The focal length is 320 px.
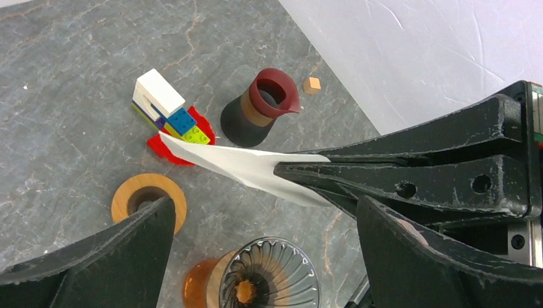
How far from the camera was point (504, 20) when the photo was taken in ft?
1.773

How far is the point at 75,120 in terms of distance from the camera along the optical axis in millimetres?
460

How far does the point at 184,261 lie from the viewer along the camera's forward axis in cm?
46.5

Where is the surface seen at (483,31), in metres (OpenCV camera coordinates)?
(0.367, -0.211, 0.566)

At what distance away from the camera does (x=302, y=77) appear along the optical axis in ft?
2.324

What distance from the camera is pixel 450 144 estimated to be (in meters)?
0.145

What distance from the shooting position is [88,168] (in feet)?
1.468

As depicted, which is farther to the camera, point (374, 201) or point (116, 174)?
point (116, 174)

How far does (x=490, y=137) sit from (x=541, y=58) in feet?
1.824

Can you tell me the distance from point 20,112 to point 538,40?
2.564 feet

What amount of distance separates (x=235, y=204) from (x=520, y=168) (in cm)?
44.5

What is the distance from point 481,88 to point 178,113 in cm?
55.3

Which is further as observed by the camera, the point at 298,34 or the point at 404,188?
the point at 298,34

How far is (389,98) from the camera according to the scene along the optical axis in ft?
2.436

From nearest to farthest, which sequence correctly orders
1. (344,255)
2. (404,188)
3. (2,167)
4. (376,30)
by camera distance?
(404,188)
(2,167)
(344,255)
(376,30)

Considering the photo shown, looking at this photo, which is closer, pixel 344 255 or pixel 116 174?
pixel 116 174

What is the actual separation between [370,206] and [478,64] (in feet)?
1.984

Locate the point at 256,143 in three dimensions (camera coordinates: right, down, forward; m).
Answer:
(-0.028, -0.018, 0.581)

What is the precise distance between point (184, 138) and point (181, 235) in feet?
0.470

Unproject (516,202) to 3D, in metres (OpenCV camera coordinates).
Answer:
(0.091, 0.018, 0.119)

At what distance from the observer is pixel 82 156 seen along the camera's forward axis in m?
0.448

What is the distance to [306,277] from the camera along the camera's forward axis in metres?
0.338

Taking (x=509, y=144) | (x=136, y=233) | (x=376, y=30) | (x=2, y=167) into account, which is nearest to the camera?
(x=136, y=233)
